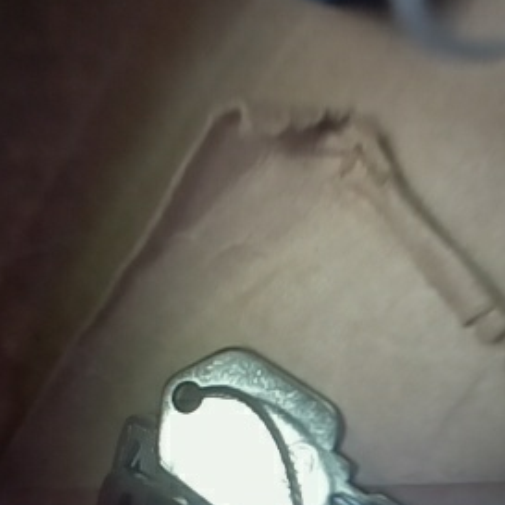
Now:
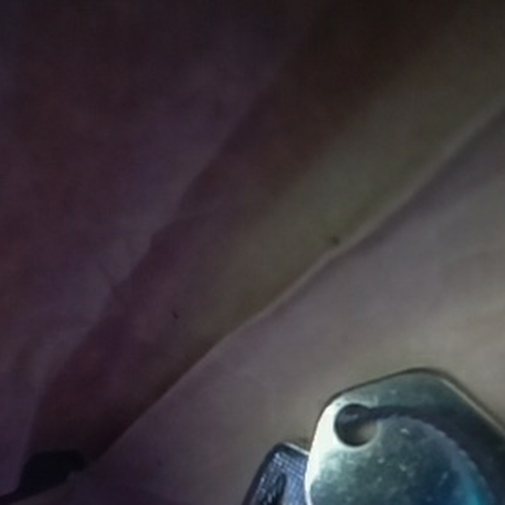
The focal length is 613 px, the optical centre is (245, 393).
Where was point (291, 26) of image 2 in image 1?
[62, 110]
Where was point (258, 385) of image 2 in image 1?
[102, 379]
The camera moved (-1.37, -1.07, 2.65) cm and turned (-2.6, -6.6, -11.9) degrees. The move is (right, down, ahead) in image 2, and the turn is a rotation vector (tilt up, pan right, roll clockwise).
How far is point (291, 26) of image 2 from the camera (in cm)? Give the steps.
Match in image 1: (62, 110)
Lens distortion: too large to triangulate
Estimated depth ≈ 7.3 cm
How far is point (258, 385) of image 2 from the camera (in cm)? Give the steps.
Match in image 1: (102, 379)
Lens distortion: small
With the camera's turn undone = (102, 379) rotated by (2.6, 6.6, 11.9) degrees = (183, 330)
Disparity in x = 183 - 258 = -75 px
Pixels from centre = 183 - 245 = -62 px
Depth = (focal length × move right - pixels from centre × move ahead) / disparity = (613 × (-1.37) - (-62) × 2.65) / (-75) = (-839.81 - (-164.3)) / (-75) = -675.51 / (-75) = 9.0 cm
